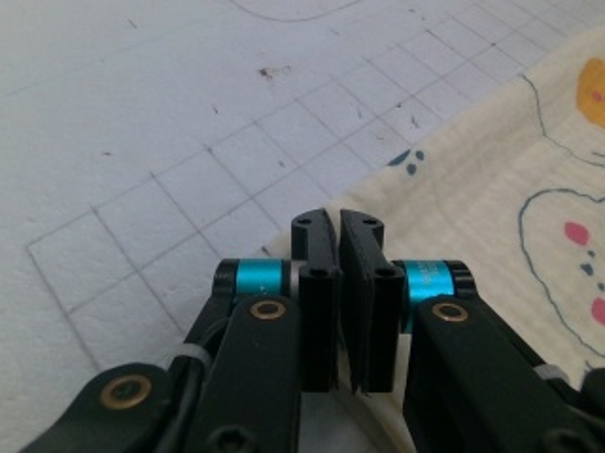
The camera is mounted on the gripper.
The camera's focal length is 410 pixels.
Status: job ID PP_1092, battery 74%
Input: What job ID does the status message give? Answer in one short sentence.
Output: The job ID is PP_1092.
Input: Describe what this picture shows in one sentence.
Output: A black robot gripper with blue-green metallic parts is at the edge of a cream patterned cloth lying on a white surface with a hand-drawn grid.
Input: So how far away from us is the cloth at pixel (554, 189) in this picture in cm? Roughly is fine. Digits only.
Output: 14
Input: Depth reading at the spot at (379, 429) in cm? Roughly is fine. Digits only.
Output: 8
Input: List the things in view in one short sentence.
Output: There is a black gripper, a cream cloth with a colourful pattern, and a white surface with grid lines drawn on it.
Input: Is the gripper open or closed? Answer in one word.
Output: Closed
